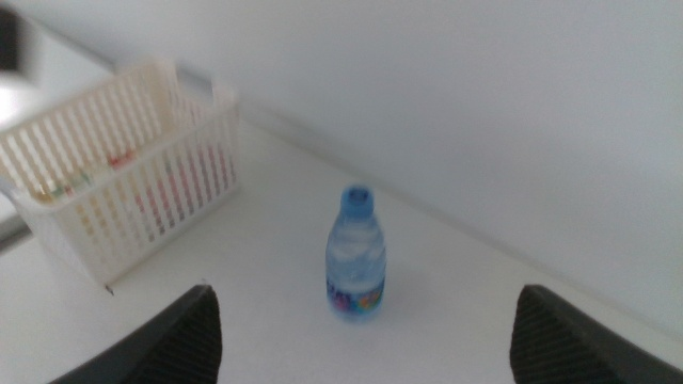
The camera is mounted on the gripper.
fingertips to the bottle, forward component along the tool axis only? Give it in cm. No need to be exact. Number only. 32
